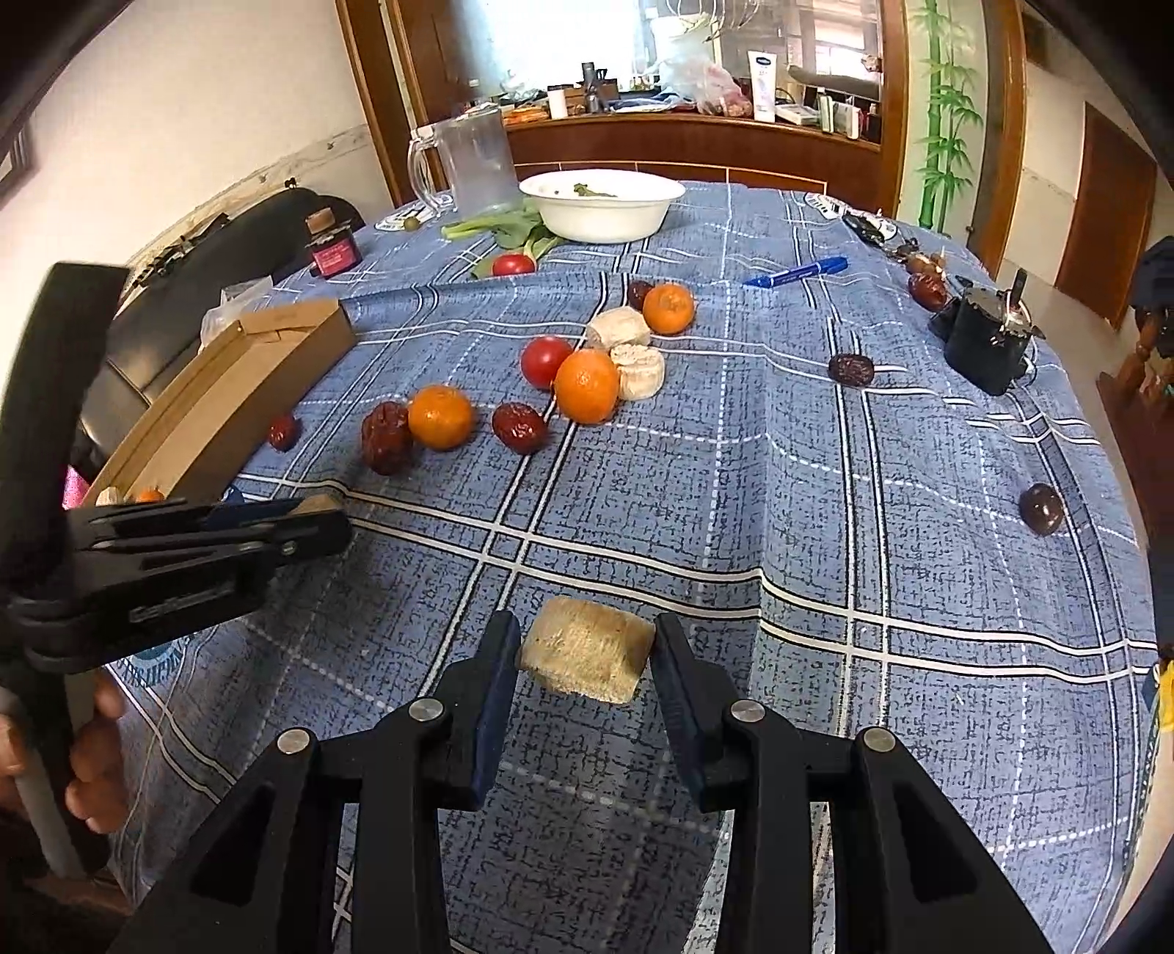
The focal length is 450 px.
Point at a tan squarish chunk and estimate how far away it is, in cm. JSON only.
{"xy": [580, 647], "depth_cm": 10.0}
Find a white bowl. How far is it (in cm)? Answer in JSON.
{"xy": [637, 210], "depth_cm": 31.6}
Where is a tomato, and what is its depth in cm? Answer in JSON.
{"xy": [544, 352], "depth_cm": 22.3}
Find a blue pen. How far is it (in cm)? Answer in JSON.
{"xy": [837, 263], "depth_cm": 30.3}
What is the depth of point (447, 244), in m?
0.42
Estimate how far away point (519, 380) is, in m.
0.25
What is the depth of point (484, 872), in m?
0.10
